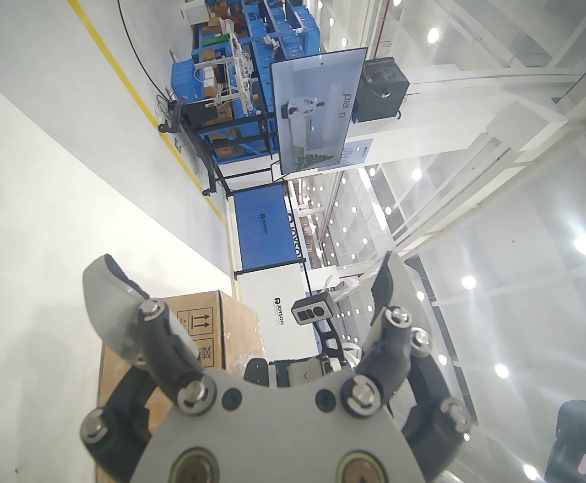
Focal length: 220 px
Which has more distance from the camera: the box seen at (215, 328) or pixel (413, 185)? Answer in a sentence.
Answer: Pixel (413, 185) is farther.
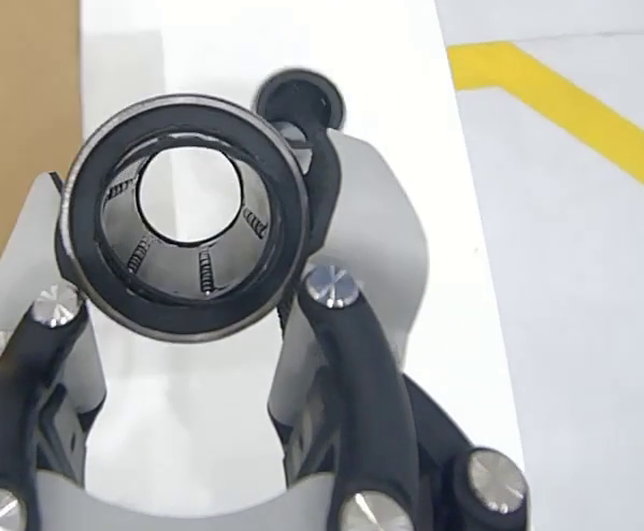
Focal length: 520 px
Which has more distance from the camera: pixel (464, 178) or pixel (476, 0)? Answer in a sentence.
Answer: Pixel (476, 0) is farther.
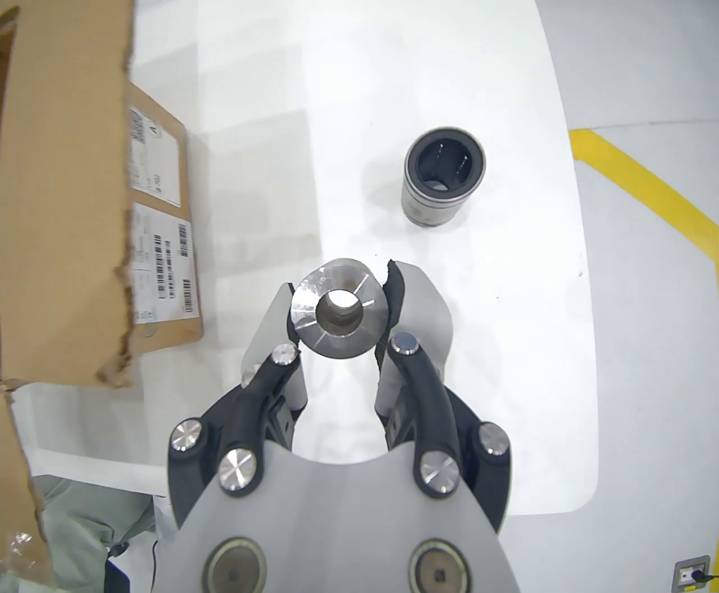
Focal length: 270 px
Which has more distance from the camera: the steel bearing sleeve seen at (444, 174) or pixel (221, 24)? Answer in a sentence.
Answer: Pixel (221, 24) is farther.
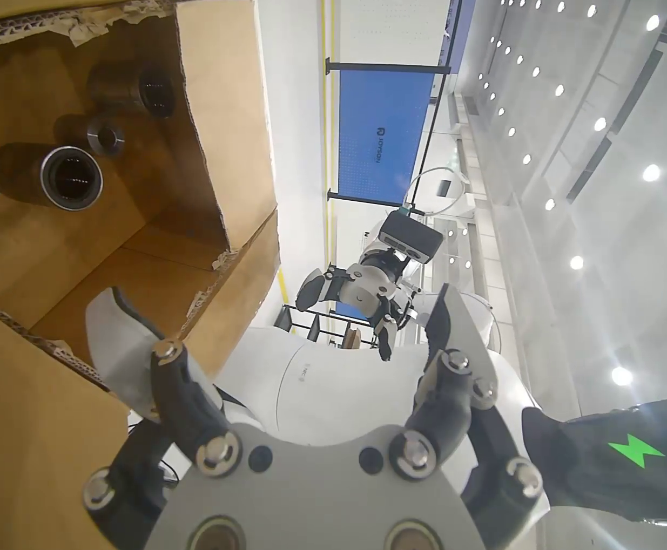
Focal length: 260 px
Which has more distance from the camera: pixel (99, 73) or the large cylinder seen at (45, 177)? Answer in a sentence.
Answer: Pixel (99, 73) is farther.
